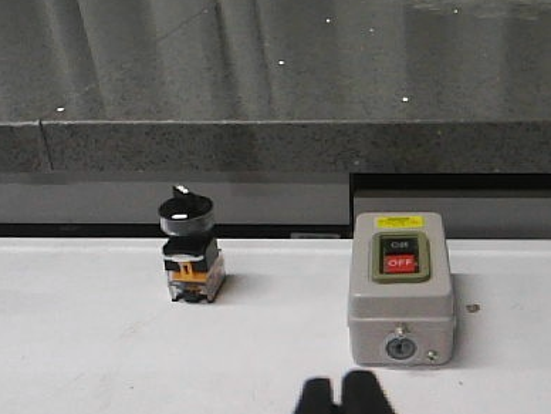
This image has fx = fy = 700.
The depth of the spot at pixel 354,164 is 48.9 cm.
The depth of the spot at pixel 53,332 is 44.8 cm.
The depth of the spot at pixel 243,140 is 49.6 cm.
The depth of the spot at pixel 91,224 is 57.0 cm.
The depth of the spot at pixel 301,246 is 52.0 cm.
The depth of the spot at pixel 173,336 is 43.2 cm.
